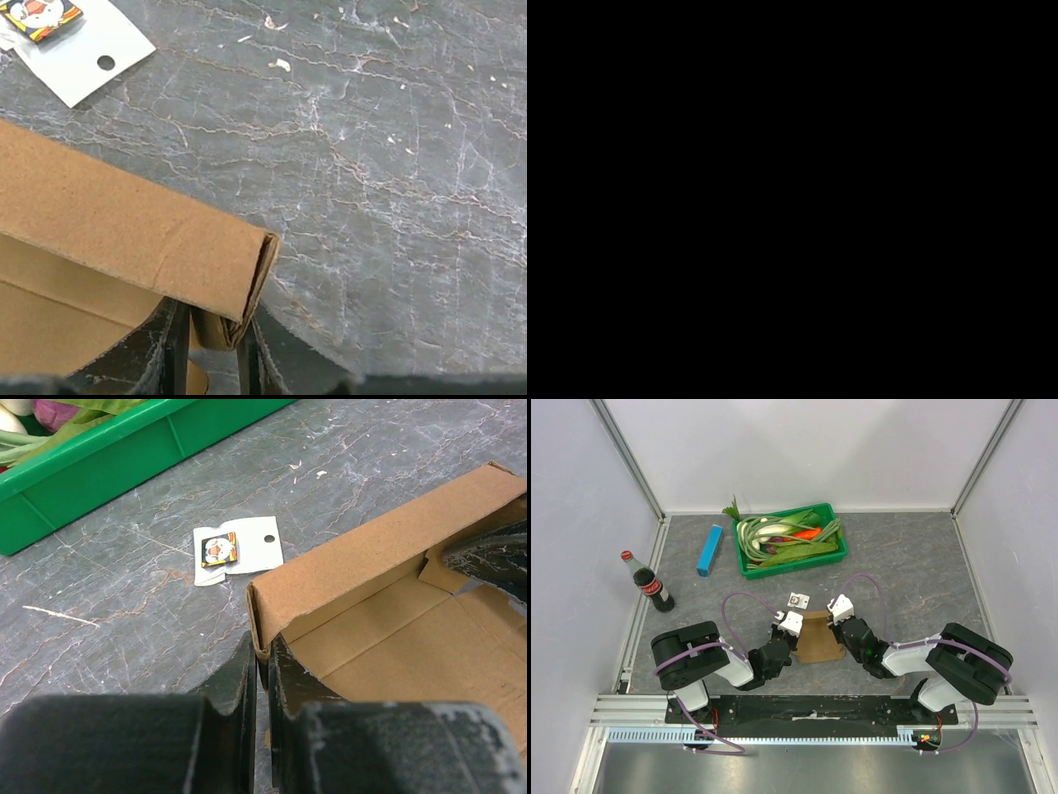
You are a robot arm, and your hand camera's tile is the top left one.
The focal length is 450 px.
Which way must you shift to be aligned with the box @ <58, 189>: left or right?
left
